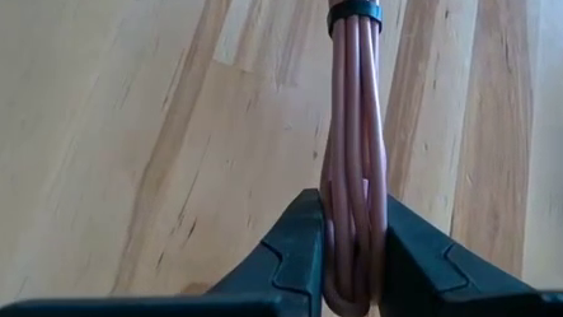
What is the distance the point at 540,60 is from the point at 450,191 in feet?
0.347

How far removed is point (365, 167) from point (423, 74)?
0.447ft

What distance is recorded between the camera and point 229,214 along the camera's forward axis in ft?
0.573

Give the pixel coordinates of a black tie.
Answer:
(355, 10)

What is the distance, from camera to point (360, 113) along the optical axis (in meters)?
0.096

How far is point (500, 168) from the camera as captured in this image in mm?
209

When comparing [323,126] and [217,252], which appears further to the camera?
[323,126]

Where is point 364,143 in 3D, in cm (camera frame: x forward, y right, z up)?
(9.5, 1.9, 0.4)

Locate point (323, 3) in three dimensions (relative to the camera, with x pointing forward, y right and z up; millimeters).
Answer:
(204, 21, 79)

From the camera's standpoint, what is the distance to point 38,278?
0.156m

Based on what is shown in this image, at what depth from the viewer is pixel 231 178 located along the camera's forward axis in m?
0.178

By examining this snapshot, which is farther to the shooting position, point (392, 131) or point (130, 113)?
point (392, 131)

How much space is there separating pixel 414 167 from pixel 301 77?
7.0 centimetres

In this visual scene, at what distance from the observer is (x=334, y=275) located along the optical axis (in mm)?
86

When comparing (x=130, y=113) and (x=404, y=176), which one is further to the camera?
(x=404, y=176)

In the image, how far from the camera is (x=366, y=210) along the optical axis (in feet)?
0.294

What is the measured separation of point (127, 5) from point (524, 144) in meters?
0.211

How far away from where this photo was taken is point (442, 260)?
6.7 cm
